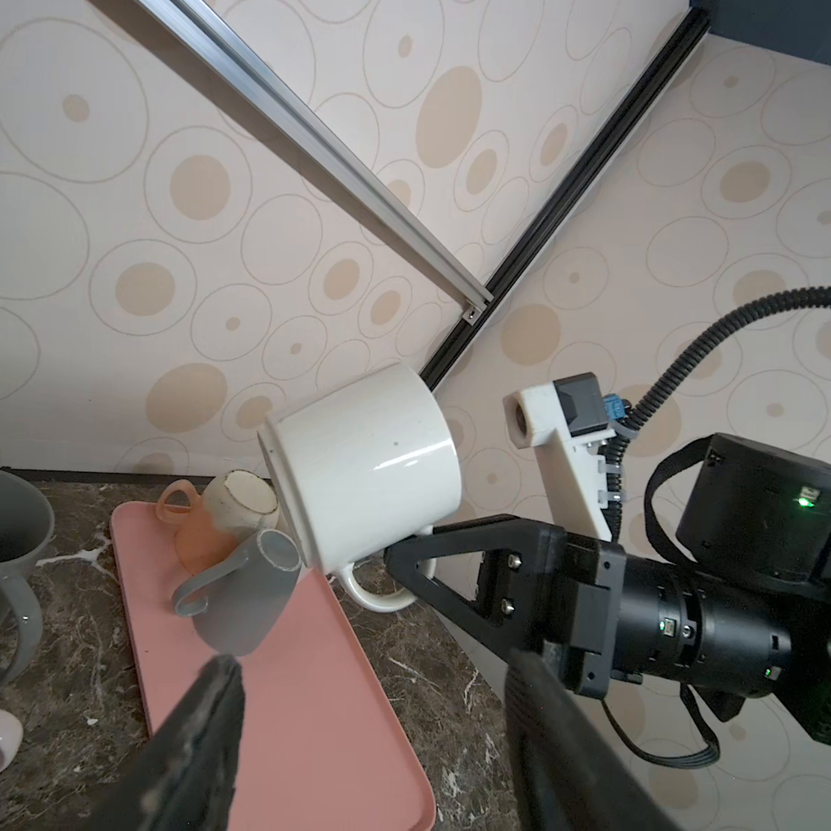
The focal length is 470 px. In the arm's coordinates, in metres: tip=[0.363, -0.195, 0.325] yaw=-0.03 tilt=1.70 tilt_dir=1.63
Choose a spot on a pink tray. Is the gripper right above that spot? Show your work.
Pink tray: at (331, 769)
Going straight down, the gripper lands: below the picture
Offset right in the picture ≈ 0.174 m
Offset up in the picture ≈ 0.247 m
Picture right, in the arm's axes = (cos(yaw), sin(yaw)) = (cos(-0.03), sin(-0.03)) = (1.000, -0.030)
Picture up, in the arm's axes = (-sin(yaw), cos(yaw)) = (0.030, 1.000)
Move = offset right * picture right + offset up * picture up = 0.174 * (1.000, -0.030) + 0.247 * (0.030, 1.000) = (0.181, 0.242) m
Goal = tip + move = (0.363, -0.195) + (0.181, 0.242) = (0.544, 0.047) m
Distance to move = sqrt(0.181^2 + 0.242^2) = 0.302 m
Lined up (within 0.02 m)? 0.302 >= 0.02, so no
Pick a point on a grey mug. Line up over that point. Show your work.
Grey mug: at (234, 598)
Going straight down, the gripper lands: below the picture
Offset right in the picture ≈ 0.018 m
Offset up in the picture ≈ 0.301 m
Picture right, in the arm's axes = (cos(yaw), sin(yaw)) = (cos(-0.03), sin(-0.03)) = (1.000, -0.030)
Picture up, in the arm's axes = (-sin(yaw), cos(yaw)) = (0.030, 1.000)
Move = offset right * picture right + offset up * picture up = 0.018 * (1.000, -0.030) + 0.301 * (0.030, 1.000) = (0.027, 0.300) m
Goal = tip + move = (0.363, -0.195) + (0.027, 0.300) = (0.390, 0.105) m
Distance to move = sqrt(0.027^2 + 0.300^2) = 0.301 m
Lined up to begin with (within 0.02 m)? 0.301 >= 0.02, so no
